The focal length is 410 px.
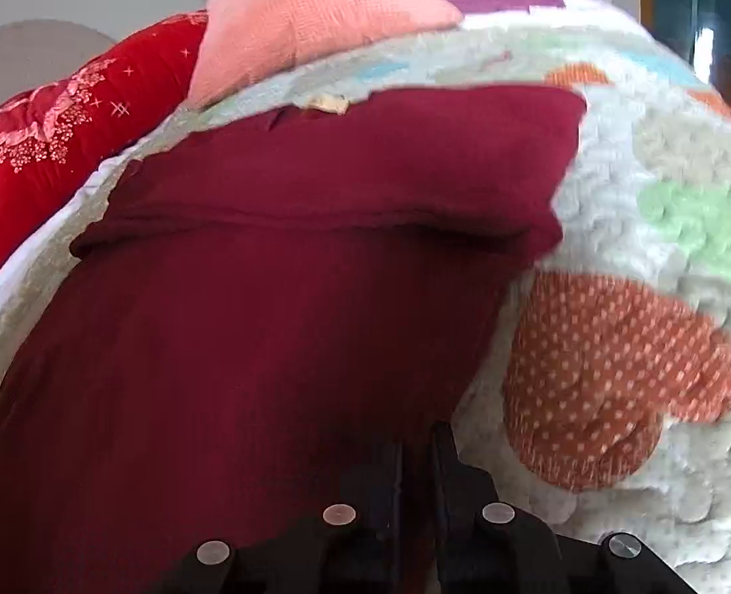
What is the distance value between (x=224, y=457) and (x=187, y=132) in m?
0.494

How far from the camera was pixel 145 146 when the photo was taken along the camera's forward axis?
533 millimetres

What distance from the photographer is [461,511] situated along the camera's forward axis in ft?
0.242

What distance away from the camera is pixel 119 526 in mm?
122

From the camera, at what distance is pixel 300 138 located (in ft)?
0.935

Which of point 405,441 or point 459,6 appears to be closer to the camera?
point 405,441

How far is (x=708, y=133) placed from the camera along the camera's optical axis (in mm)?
200

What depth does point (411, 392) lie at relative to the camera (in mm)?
133

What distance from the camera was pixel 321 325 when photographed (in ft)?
0.531

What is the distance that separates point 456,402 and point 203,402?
0.320ft

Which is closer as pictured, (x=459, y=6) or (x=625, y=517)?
(x=625, y=517)

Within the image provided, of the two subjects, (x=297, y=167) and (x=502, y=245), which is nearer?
(x=502, y=245)

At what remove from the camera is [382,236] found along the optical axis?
0.615 feet

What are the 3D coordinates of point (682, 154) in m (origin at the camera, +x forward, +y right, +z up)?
(0.189, 0.196, 0.096)

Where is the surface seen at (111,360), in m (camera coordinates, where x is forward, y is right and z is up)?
(0.186, -0.137, -0.030)

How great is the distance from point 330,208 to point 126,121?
0.609 m

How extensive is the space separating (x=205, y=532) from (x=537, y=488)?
0.359ft

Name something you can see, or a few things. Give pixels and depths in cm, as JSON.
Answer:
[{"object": "tan label", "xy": [328, 101], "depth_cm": 35.9}, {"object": "pink pillow", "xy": [310, 17], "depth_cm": 48.4}]
